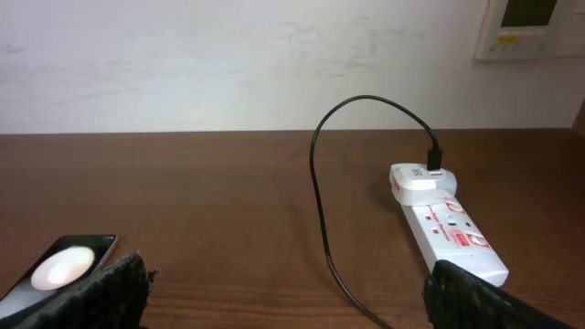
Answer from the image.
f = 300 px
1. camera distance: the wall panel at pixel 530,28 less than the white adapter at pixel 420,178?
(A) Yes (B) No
B
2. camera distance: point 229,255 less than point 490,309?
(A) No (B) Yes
A
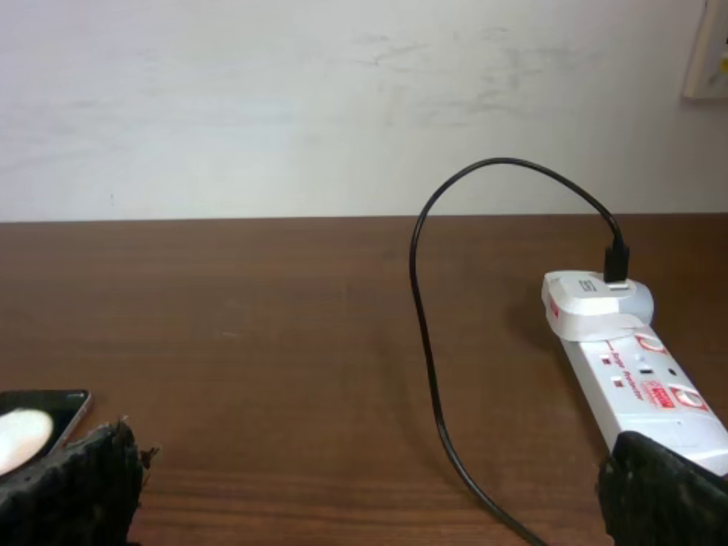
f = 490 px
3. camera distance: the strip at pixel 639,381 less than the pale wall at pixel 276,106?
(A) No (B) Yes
B
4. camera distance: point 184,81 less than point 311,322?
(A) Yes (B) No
B
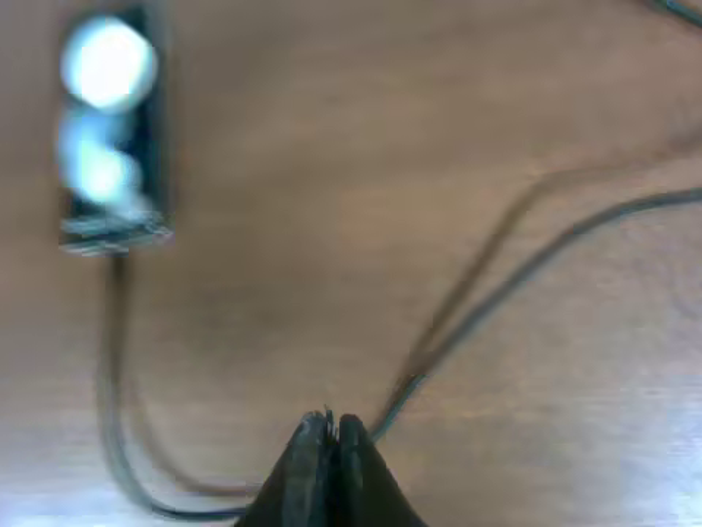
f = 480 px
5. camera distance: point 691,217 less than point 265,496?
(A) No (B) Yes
A
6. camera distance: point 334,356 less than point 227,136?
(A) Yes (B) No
A
